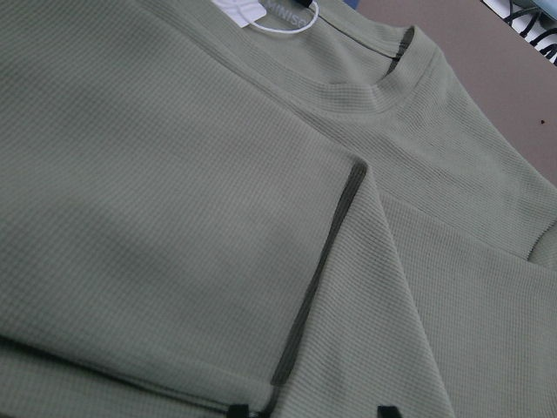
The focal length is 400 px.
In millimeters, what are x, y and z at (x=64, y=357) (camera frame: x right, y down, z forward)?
(-74, 51, 138)

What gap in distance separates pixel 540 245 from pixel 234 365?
0.748 feet

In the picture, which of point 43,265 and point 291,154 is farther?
point 291,154

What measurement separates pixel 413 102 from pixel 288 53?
0.292ft

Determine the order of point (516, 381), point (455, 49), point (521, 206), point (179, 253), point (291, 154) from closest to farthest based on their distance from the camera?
point (179, 253)
point (291, 154)
point (516, 381)
point (521, 206)
point (455, 49)

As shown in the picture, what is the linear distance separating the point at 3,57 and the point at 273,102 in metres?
0.118

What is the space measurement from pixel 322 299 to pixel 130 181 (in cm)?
9.9

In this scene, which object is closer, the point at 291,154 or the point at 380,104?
the point at 291,154

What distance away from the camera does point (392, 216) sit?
226 mm

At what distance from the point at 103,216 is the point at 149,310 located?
0.130 feet

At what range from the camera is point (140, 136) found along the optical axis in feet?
0.567

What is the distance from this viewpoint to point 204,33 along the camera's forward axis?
20.4 cm

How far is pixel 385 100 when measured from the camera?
0.817ft

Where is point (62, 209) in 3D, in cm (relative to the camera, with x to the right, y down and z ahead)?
(-7.9, 0.1, 14.6)

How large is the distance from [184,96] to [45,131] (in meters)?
0.061

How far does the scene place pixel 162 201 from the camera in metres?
0.166

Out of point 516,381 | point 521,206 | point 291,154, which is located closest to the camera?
point 291,154

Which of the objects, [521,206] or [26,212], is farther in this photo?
[521,206]

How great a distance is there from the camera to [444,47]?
0.972 ft

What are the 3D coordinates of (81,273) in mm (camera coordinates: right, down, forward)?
(-70, 23, 142)

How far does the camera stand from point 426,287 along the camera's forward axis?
0.221 meters

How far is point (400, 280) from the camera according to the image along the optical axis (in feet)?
0.675

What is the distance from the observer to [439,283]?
227 millimetres
